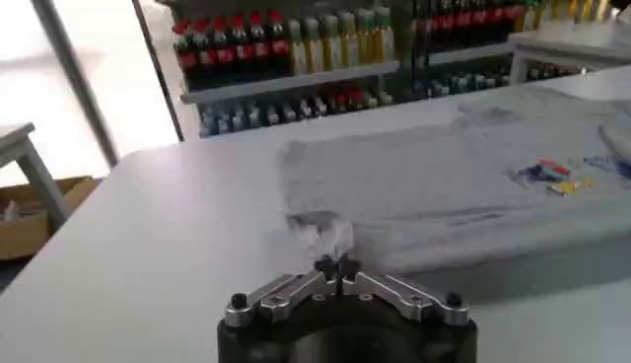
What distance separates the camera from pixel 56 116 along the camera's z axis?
6.054 ft

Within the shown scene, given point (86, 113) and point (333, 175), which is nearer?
point (333, 175)

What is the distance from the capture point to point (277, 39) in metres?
1.249

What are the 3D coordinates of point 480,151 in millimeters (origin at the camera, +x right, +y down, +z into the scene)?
(208, -43, 411)

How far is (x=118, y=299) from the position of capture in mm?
278

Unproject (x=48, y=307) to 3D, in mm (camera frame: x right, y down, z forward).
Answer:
(-231, 105, 279)

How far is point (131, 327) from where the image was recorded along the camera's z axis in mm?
251

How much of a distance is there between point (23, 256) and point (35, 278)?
72.32 inches

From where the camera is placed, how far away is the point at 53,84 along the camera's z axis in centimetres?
176.4

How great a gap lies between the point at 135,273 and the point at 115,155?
197.1 centimetres

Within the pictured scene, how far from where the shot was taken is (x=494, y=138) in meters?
0.441

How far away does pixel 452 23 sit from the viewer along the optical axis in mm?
1322

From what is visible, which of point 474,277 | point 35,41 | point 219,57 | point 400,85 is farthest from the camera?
point 35,41

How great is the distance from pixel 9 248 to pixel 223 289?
6.376 feet

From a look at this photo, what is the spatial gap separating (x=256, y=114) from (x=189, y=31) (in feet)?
1.300

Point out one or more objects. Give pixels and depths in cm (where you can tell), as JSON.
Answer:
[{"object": "fabric", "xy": [320, 232]}, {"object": "shirt", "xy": [444, 186], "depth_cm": 35.2}]

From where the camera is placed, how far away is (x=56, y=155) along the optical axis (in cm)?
195.3

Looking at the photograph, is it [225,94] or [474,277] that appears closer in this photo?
[474,277]
